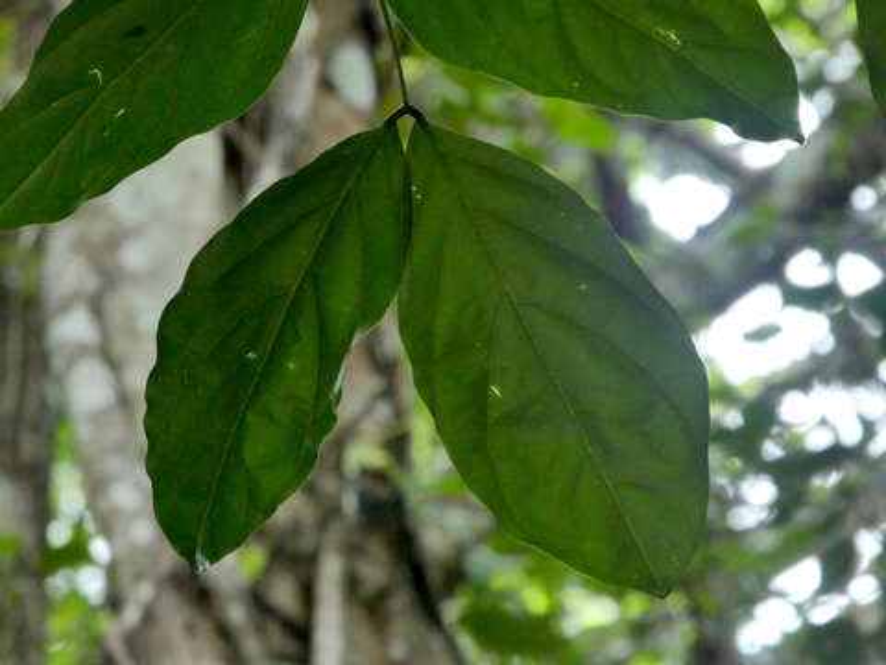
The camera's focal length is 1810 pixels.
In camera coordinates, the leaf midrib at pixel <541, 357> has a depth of 42 centimeters.
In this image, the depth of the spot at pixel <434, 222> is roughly 42 centimeters.
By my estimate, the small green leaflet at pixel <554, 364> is 42 centimeters from the camera.
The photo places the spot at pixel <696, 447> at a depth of 41 centimeters.
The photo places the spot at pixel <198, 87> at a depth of 41 centimeters.
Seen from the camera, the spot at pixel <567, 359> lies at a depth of 41 centimeters.
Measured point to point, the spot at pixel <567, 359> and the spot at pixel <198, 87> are 10 centimeters apart.
